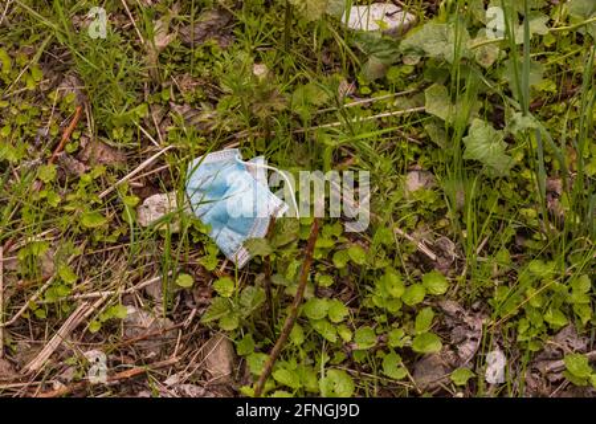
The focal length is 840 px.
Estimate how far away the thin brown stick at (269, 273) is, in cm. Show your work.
Edges: (271, 217), (269, 316)
True size ≈ 24.4 cm
Size in the image = √((271 - 269)² + (316 - 217)²) = 99 px
Distance = focal length × true size / size in the image = 840 × 24.4 / 99 = 207.0 cm
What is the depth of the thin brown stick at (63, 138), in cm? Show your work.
Edges: (81, 106), (51, 163)
True size ≈ 19.0 cm
Size in the image = √((81 - 51)² + (163 - 106)²) = 64 px
Distance = focal length × true size / size in the image = 840 × 19.0 / 64 = 249.4 cm
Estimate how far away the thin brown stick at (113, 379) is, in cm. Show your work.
Edges: (41, 397), (179, 359)
True size ≈ 34.9 cm
Size in the image = √((179 - 41)² + (397 - 359)²) = 143 px
Distance = focal length × true size / size in the image = 840 × 34.9 / 143 = 205.0 cm
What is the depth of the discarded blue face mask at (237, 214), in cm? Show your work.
Edges: (188, 169), (250, 257)
True size ≈ 29.2 cm
Size in the image = √((250 - 188)² + (257 - 169)²) = 108 px
Distance = focal length × true size / size in the image = 840 × 29.2 / 108 = 227.1 cm
